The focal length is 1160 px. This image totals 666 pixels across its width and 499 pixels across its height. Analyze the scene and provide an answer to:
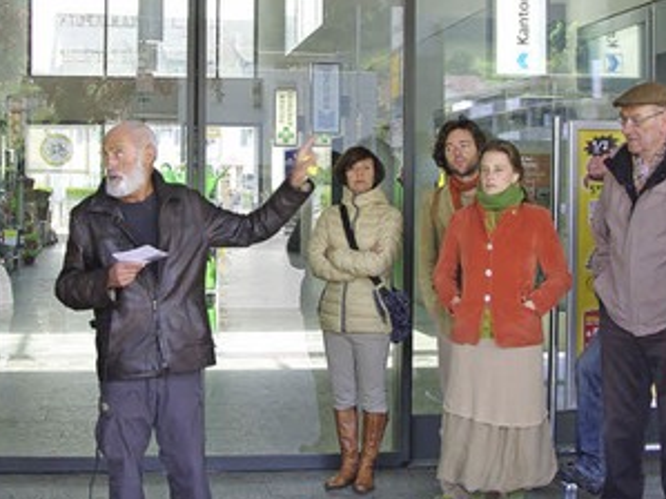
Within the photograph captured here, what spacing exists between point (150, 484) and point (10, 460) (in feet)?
2.47

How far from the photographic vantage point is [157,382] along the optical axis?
4.16m

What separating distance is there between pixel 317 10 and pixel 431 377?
2.06 metres

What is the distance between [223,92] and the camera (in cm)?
613

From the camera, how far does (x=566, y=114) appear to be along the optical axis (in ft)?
21.6

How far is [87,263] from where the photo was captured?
13.7 ft

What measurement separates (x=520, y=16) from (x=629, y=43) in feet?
2.16

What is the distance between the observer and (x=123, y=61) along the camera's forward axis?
6055 millimetres

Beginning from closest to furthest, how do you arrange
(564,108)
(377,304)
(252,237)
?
(252,237), (377,304), (564,108)

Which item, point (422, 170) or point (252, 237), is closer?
point (252, 237)

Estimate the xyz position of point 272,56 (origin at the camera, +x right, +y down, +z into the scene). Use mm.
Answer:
(-320, -1020, 6184)

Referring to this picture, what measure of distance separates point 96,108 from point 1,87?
1.66 ft

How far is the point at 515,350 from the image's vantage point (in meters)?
4.96

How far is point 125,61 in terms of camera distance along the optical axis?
6.05m

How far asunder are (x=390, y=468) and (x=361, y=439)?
0.45 metres

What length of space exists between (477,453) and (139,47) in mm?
2728

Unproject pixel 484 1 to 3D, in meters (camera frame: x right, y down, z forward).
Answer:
(0.81, -1.34, 6.43)

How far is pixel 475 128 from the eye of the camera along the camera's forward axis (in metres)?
5.54

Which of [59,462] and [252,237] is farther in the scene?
[59,462]

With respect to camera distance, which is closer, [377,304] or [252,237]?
[252,237]

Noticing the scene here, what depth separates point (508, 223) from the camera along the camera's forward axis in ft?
16.2

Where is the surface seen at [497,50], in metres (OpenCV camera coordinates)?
(0.88, -1.07, 6.45)

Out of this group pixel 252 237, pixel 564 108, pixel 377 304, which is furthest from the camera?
pixel 564 108
